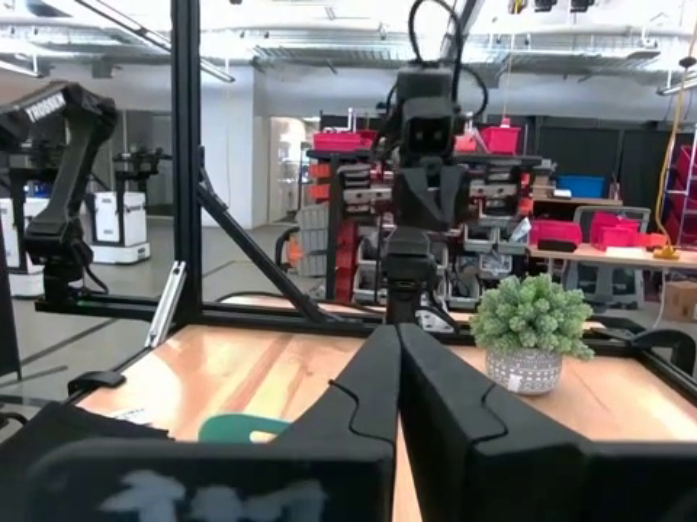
Q1. Quick one: depth of the spot at pixel (567, 51)?
A1. Roughly 4.15 m.

Q2. quick q: the spot at pixel (279, 113) farther from cam than the spot at pixel (472, 232)? Reply YES or NO.
A2. YES.

Q3. In terms of distance from the camera, by what margin does the spot at pixel (694, 326) exceed the spot at pixel (632, 255)?
A3. 1.20 m more distance.

Q4. Seen from the camera, which is farther off, the spot at pixel (673, 205) or the spot at pixel (60, 44)?
A4. The spot at pixel (60, 44) is further.

Q5. I'm wondering how far the spot at pixel (673, 205) is from the spot at pixel (279, 113).
A5. Best guess: 3.58 m.

Q6. Length of the straight line joining the spot at pixel (632, 255) and the spot at pixel (472, 232)?
A6. My estimate is 0.73 m.

Q7. The spot at pixel (60, 44) to the spot at pixel (694, 326), how far?
A7. About 6.03 m.

